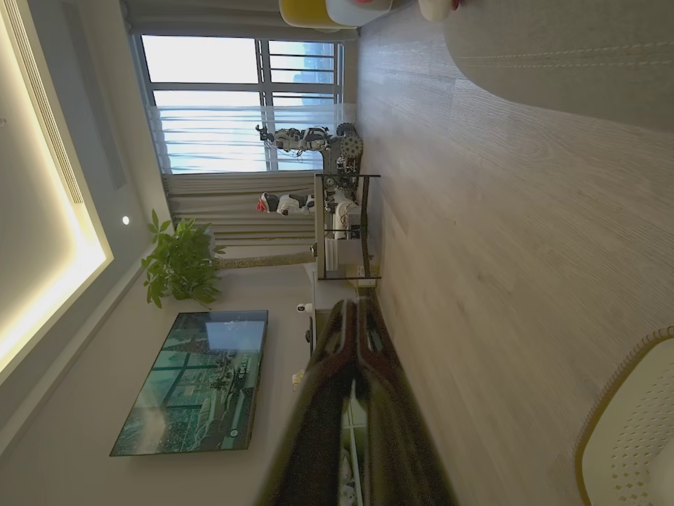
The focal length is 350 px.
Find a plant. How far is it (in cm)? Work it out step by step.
Position in the image: (181, 263)
Endpoints: (143, 257), (214, 262)
Span in the image = sqrt((214 - 143)^2 + (262 - 257)^2) = 71 px
Actual span ≈ 74.2 cm
Depth = focal length * actual span / span in the image = 350 * 74.2 / 71 = 365.8 cm
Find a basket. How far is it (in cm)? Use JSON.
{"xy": [649, 414], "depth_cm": 39.0}
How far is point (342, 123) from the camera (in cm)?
356.1
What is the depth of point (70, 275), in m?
3.12
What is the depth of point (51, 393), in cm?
249.0
